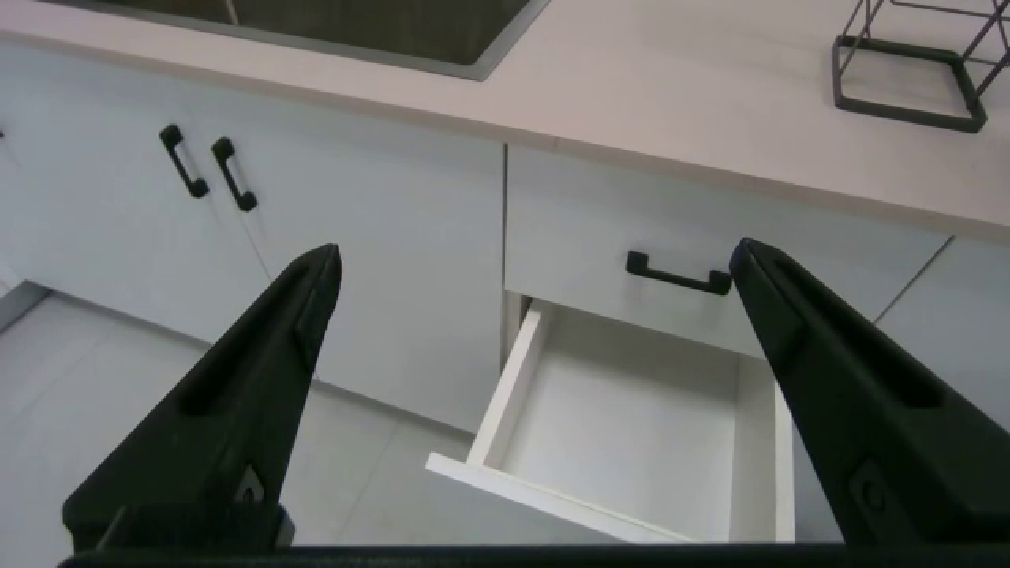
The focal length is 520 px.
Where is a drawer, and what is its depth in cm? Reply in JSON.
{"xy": [633, 448], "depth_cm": 68.6}
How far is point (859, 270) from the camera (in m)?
0.461
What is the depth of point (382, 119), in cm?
50.6
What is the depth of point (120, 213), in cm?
80.2
